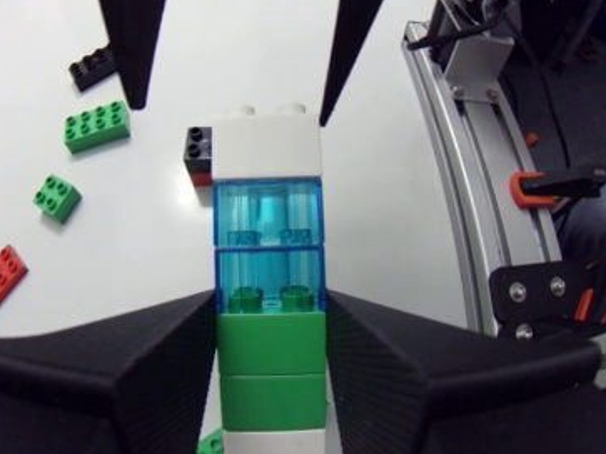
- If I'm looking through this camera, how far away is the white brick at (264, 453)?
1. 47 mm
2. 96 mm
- 2.
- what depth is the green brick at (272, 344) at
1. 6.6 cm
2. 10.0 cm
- 2.
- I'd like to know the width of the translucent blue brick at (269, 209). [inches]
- 0.7 in
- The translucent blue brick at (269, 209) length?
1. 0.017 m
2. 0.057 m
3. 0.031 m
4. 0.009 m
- 3.
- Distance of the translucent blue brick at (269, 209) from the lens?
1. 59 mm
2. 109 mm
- 2.
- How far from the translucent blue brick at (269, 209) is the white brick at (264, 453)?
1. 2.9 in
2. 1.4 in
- 1.
